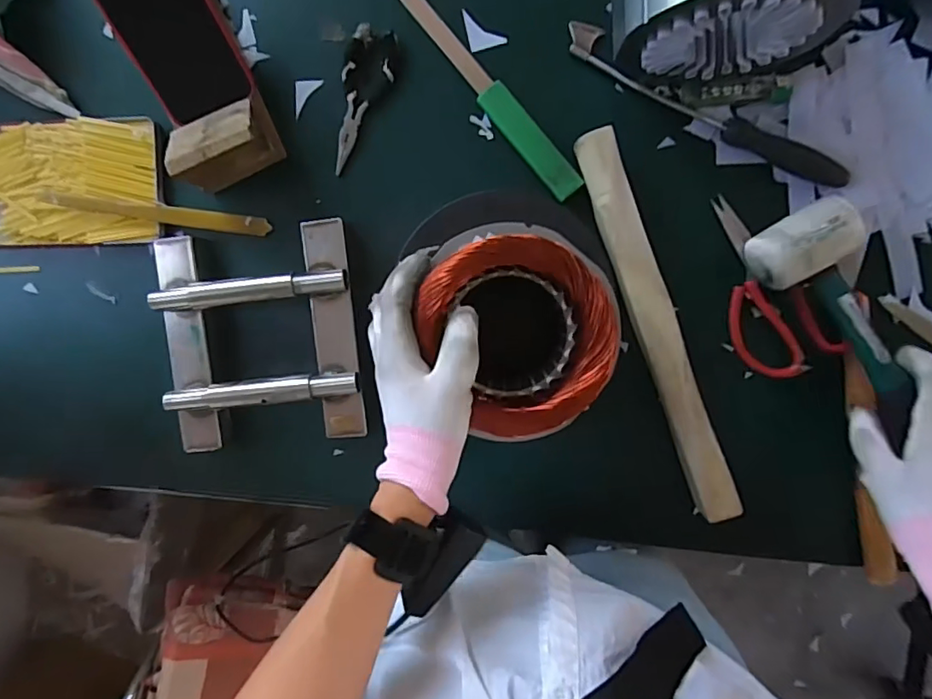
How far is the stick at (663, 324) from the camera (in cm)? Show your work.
Endpoints: (589, 132), (724, 522)
Actual size ~ 34.8 cm
Apparent size = sqrt((724 - 589)**2 + (522 - 132)**2) = 413 px
Focal length ~ 540 px
Depth = focal length * actual size / apparent size = 540 * 34.8 / 413 = 45.5 cm
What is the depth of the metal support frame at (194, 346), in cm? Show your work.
Endpoints: (186, 234), (210, 452)
Actual size ~ 20.0 cm
Apparent size = sqrt((210 - 186)**2 + (452 - 234)**2) = 219 px
Depth = focal length * actual size / apparent size = 540 * 20.0 / 219 = 49.3 cm
